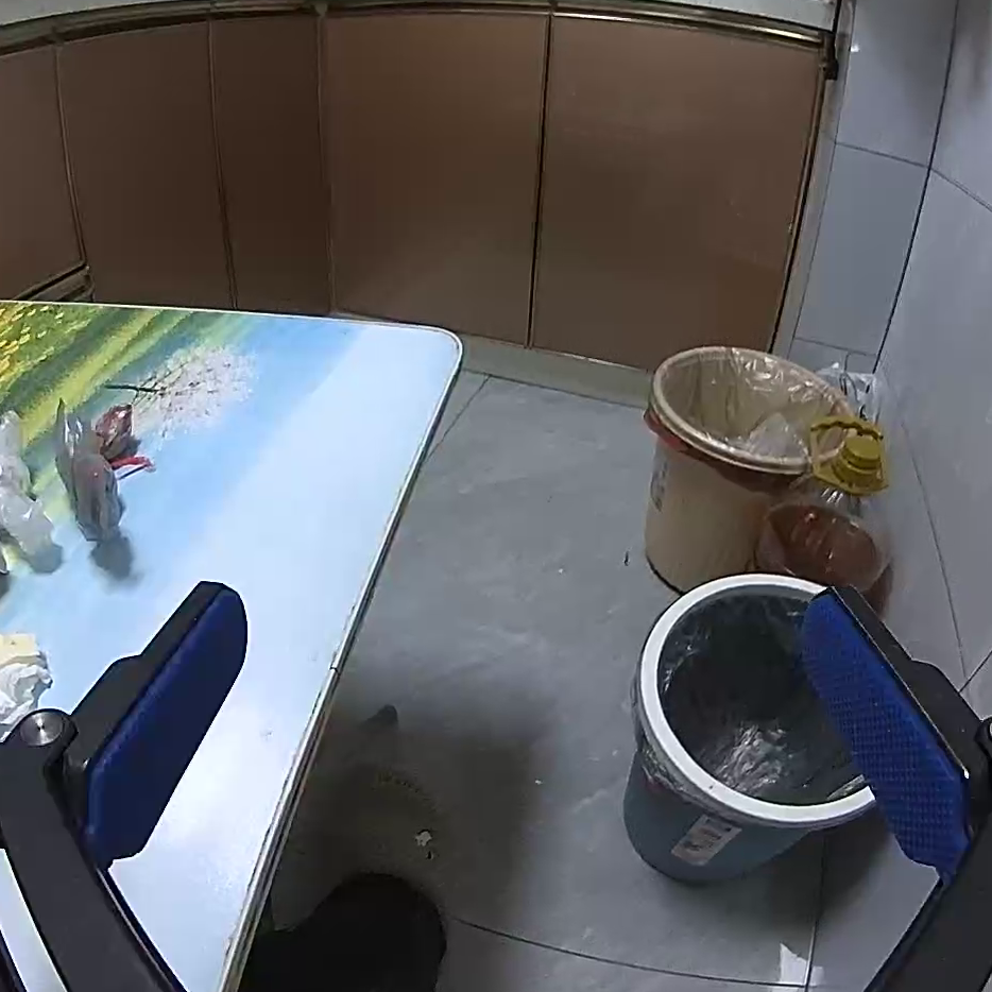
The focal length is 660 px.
Where would you grab the small white paper near <1, 691>, its right or left side, to pull it out toward the nearest side edge of the image?
Options: left | right
Answer:
left
Dragging the beige bin near <733, 418> to the right in the image: away from the centre or toward the centre?
Options: away from the centre | toward the centre
Answer:
away from the centre
